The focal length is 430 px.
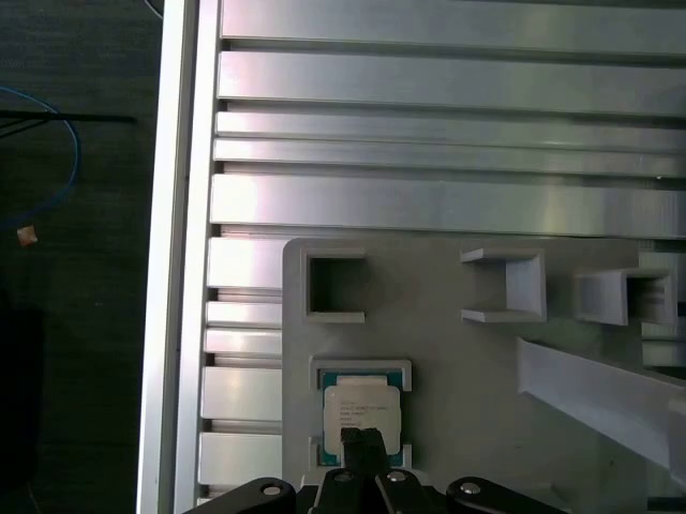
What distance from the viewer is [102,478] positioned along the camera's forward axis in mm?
1071

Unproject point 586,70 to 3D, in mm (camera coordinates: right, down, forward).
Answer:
(155, -123, 267)

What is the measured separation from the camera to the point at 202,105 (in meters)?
0.266

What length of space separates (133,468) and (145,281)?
47.9 cm

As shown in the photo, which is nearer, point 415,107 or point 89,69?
point 415,107

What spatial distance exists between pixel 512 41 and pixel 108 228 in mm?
1113

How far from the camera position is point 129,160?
1.118m

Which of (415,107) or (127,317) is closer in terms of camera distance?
(415,107)

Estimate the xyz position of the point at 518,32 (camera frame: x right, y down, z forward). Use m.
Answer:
(0.112, -0.147, 0.269)

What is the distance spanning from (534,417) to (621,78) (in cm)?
22.0

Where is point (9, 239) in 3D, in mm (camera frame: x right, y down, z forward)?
(-885, -60, 1107)

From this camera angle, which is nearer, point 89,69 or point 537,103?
point 537,103

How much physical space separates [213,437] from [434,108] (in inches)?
9.67

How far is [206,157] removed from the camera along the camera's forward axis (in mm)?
265

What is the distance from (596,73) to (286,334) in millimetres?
255

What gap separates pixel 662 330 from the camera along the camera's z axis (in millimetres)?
261

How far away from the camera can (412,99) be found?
0.875 feet

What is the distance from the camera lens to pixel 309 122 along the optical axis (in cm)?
26.6

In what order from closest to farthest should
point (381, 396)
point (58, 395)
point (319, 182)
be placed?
point (381, 396)
point (319, 182)
point (58, 395)

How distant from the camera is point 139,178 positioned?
1115 millimetres

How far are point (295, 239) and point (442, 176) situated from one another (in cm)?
10.0

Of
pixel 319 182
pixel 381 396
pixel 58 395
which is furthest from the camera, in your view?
pixel 58 395

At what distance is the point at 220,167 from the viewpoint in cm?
26.8
